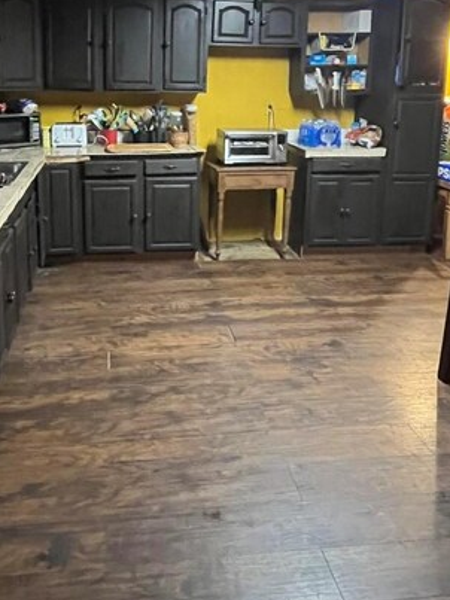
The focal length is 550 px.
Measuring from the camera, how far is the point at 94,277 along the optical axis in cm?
401

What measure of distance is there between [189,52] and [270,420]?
281cm

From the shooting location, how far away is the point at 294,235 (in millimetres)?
4767

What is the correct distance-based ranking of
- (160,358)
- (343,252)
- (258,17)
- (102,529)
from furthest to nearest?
(343,252) → (258,17) → (160,358) → (102,529)

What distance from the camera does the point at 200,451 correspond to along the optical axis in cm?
243

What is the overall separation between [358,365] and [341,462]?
2.54 ft

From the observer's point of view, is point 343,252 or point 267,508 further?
point 343,252

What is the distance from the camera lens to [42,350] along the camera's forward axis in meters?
3.03

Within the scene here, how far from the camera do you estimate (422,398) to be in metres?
2.89

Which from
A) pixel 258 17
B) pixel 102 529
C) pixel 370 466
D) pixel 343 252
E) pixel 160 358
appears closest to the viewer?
pixel 102 529

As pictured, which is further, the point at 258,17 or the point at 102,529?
the point at 258,17

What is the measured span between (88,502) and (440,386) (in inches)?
71.0

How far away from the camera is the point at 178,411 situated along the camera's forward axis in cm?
266

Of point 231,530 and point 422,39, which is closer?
point 231,530

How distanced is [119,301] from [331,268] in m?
1.71

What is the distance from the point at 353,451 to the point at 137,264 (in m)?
2.33

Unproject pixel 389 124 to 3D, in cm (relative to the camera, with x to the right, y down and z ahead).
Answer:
(133, -144, 438)

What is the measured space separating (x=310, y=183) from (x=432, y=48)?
1.42m

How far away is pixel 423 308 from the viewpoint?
3.83m

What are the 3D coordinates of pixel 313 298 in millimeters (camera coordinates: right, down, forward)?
(582, -53, 3881)

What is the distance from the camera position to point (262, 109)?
4609 mm

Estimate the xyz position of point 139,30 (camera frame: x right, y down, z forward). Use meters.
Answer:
(-0.65, -2.07, 3.82)

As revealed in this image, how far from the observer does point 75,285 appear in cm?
387
